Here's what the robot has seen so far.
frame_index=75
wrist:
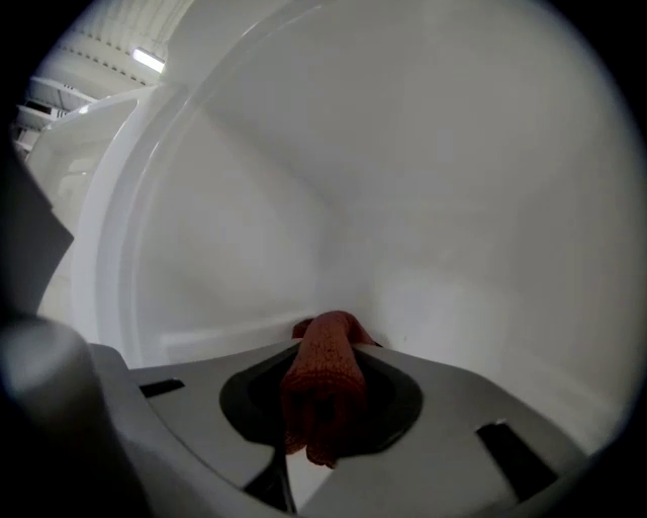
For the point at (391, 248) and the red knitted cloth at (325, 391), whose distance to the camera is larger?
point at (391, 248)
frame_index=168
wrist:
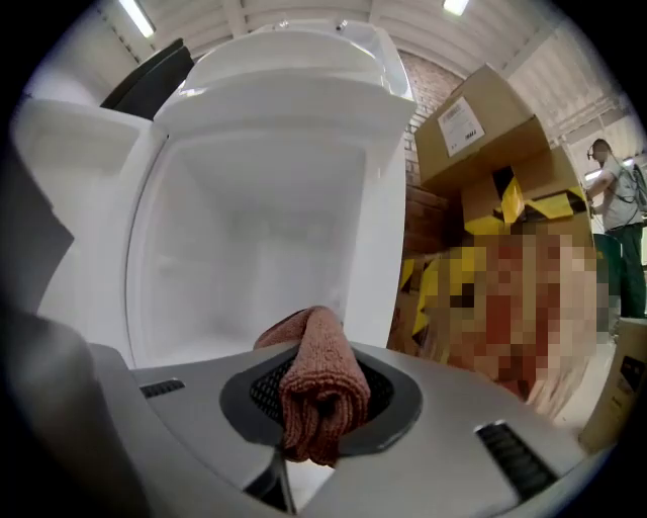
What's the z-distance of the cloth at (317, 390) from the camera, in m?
0.051
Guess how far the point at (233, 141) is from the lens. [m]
0.122
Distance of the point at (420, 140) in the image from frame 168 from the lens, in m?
0.356
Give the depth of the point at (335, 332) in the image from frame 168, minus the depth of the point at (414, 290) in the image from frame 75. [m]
-0.041
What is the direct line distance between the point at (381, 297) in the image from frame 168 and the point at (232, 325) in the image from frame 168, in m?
0.296
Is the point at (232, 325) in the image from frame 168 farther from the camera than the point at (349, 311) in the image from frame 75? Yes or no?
Yes
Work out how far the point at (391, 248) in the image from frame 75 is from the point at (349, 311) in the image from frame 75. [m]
0.078
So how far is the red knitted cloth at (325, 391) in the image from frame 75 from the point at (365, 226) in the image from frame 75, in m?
0.140
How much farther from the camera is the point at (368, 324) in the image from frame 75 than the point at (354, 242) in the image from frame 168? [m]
0.031
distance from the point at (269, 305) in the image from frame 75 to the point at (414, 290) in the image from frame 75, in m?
0.133
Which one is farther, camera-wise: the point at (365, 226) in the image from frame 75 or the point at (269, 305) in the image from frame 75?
point at (365, 226) in the image from frame 75
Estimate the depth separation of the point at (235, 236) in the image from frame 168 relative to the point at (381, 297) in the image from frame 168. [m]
0.158
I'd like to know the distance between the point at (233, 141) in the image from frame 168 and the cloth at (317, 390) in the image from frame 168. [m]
0.212
